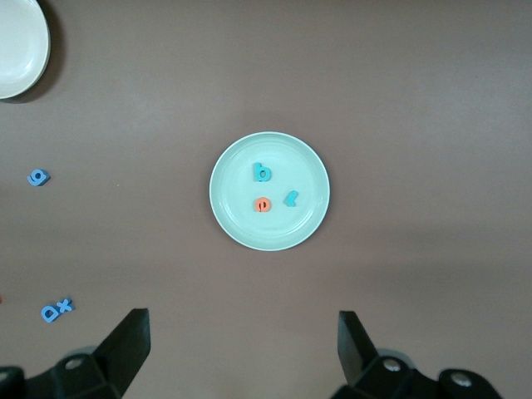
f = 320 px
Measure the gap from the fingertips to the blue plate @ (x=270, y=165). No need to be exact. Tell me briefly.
Distance from the fingertips to the blue plate: 0.40 metres.
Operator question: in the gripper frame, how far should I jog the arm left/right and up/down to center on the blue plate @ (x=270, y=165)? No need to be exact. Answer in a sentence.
It's 0.02 metres right and 0.07 metres up in the gripper's frame.
